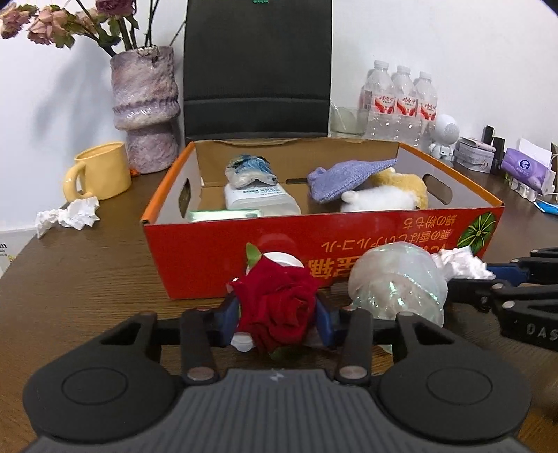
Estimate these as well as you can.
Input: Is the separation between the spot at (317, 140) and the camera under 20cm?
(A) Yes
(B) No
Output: (B) No
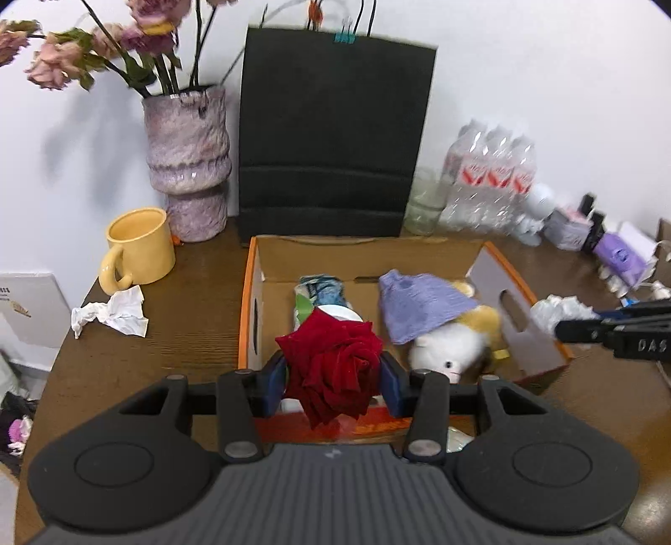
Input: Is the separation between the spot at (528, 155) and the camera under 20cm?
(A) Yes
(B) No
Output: (B) No
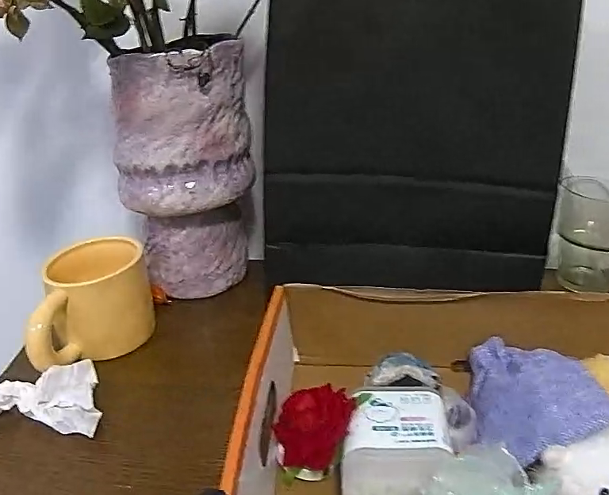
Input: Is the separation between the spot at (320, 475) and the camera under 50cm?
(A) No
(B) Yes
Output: (B) Yes
